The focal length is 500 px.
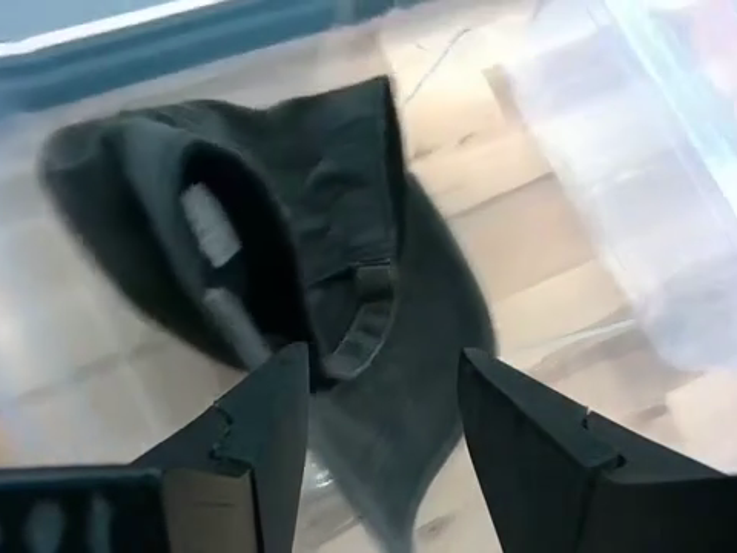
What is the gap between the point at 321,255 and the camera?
0.775 ft

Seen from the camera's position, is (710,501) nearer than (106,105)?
Yes

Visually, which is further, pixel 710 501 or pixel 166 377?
pixel 166 377

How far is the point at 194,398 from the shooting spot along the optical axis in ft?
0.79

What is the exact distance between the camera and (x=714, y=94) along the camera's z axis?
33.9 centimetres

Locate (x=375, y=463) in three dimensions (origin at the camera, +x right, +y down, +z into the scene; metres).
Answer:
(0.003, 0.091, 0.241)

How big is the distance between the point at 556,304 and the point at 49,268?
271mm

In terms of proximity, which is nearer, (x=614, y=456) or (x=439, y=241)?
(x=614, y=456)

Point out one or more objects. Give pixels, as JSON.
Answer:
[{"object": "dark hat", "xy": [295, 263]}]

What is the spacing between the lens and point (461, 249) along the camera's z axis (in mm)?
282

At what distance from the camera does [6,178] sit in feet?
0.79

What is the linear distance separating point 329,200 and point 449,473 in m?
0.15

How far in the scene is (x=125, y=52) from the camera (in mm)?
253

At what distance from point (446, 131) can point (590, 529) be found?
0.26 m

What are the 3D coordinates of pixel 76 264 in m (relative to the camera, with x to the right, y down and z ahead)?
(-0.147, -0.006, 0.241)

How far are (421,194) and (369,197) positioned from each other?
1.79 inches

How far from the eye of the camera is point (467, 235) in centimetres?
28.4

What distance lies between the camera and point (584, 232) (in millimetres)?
300
